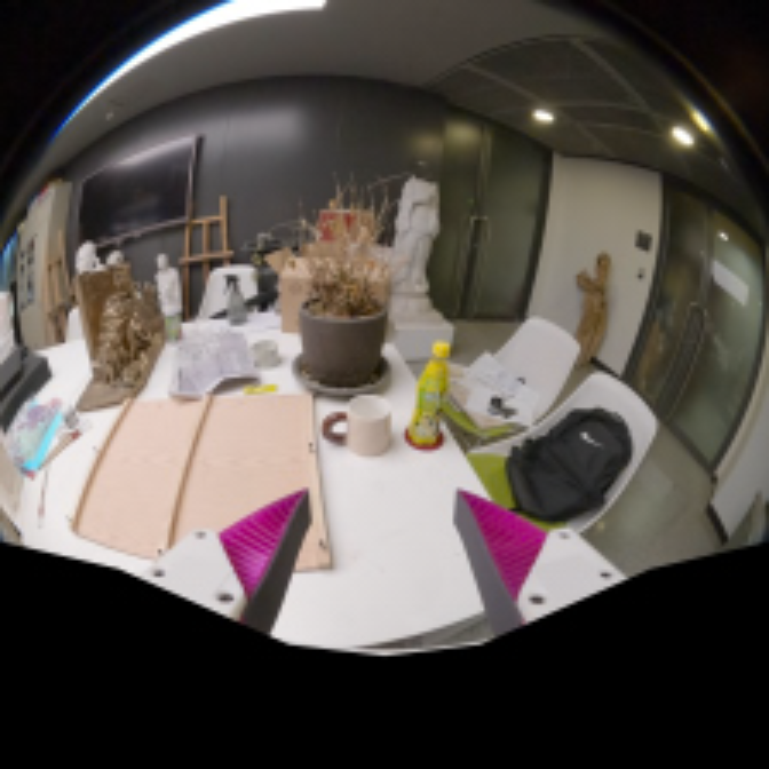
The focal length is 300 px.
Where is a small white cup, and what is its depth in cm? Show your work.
Location: (379, 437)
Edge pixels: (357, 396), (357, 454)
Size in the image = 454 - 396 = 58 px
Real size: about 11.8 cm
Depth = focal length * real size / size in the image = 300 * 11.8 / 58 = 61.0 cm
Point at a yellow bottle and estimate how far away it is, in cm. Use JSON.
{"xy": [423, 430], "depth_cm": 61.0}
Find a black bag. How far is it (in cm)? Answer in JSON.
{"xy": [564, 475], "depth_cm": 79.5}
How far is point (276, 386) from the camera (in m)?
0.762
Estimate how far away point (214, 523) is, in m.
0.406
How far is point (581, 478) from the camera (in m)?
0.736
